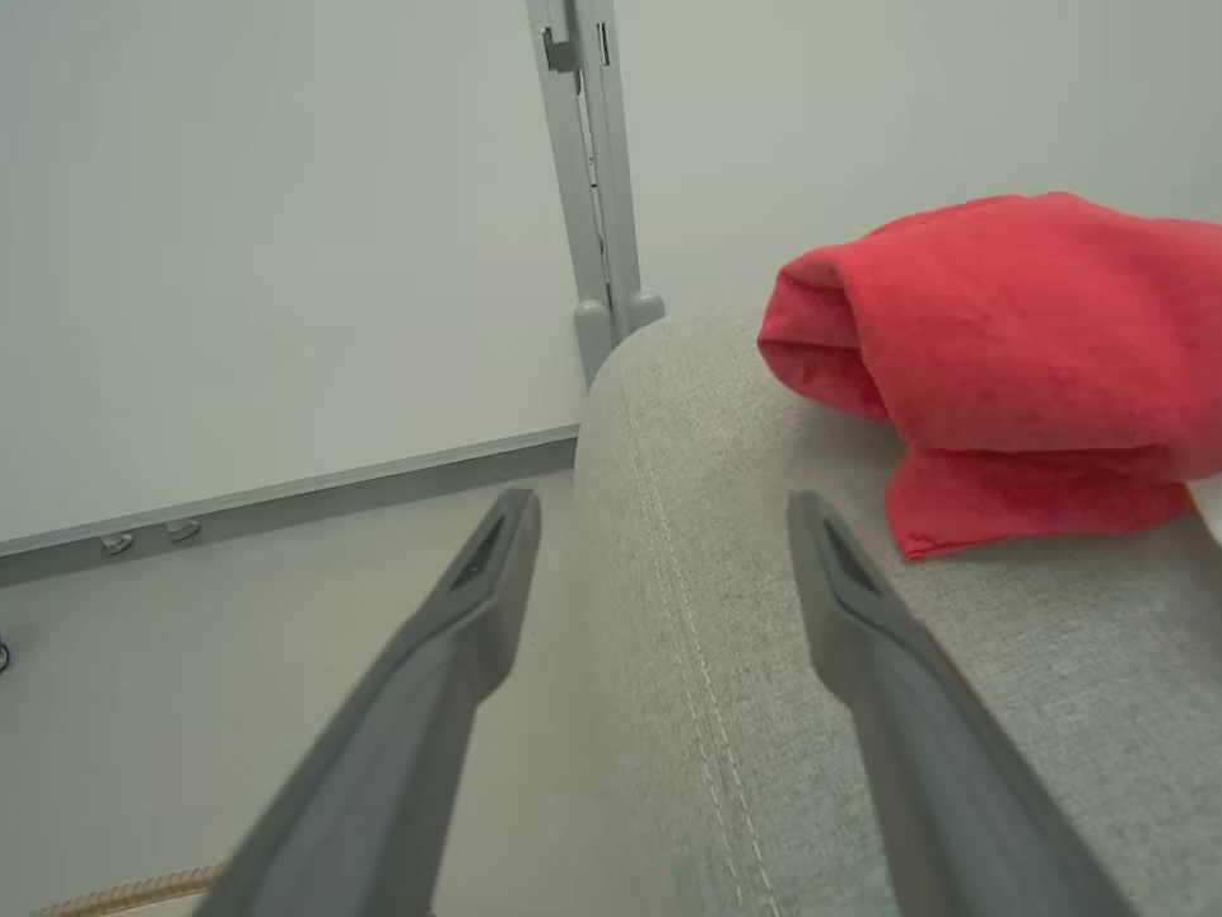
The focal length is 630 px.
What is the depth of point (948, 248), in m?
0.165
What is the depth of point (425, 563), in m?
0.733
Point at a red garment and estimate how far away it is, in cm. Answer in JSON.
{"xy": [1050, 329], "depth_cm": 14.5}
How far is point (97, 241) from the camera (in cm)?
58.9
